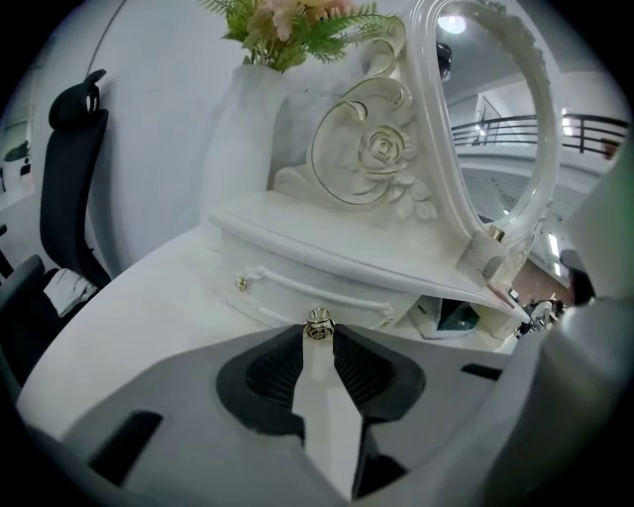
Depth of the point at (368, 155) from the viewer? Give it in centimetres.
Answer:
15.6cm
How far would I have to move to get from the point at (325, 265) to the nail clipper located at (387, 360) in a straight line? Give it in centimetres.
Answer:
Can't see any nail clipper
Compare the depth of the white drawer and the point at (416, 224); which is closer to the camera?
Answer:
The white drawer
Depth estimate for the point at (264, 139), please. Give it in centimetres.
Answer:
15.3cm
